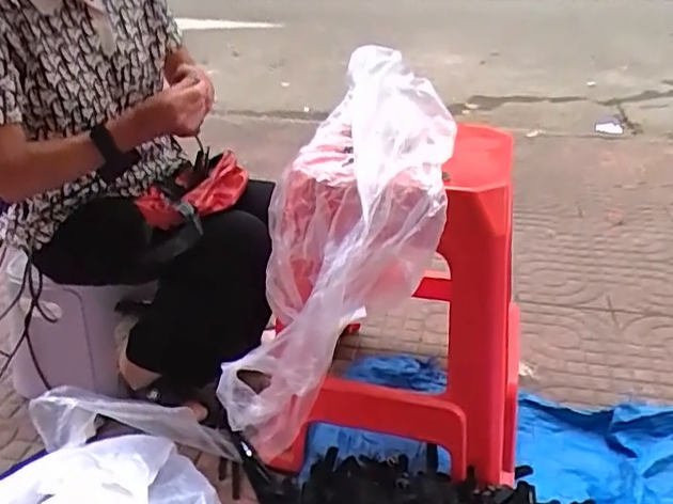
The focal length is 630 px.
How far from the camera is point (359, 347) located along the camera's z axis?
4.357 ft

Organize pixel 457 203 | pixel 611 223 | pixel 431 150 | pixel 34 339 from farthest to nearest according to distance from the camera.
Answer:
pixel 611 223 → pixel 34 339 → pixel 431 150 → pixel 457 203

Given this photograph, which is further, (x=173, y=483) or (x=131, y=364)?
(x=131, y=364)

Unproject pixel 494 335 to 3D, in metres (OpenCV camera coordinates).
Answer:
(0.232, 0.124, 0.924)

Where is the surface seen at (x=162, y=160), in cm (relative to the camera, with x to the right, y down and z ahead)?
(-31.9, -16.8, 115.4)

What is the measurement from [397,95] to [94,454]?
661 mm

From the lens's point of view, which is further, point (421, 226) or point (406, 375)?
point (406, 375)

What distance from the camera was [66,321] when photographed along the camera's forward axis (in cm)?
111.7

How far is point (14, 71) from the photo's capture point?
882 mm

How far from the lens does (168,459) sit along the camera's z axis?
38.32 inches

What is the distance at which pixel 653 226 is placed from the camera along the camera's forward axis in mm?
1902

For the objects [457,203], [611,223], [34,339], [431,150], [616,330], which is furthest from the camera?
[611,223]

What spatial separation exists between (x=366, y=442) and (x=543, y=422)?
0.323 meters

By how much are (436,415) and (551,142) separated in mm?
1846

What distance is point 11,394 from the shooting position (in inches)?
47.00

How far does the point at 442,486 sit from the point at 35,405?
2.063 feet

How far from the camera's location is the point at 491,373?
3.165 ft

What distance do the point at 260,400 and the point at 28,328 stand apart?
1.633 ft

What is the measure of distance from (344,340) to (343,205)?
1.900ft

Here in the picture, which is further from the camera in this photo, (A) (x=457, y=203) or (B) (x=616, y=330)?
(B) (x=616, y=330)

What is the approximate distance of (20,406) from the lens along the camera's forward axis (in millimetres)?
1176

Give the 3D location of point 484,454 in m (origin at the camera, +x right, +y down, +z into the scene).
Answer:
(0.240, 0.329, 1.019)

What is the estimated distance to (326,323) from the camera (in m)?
0.835
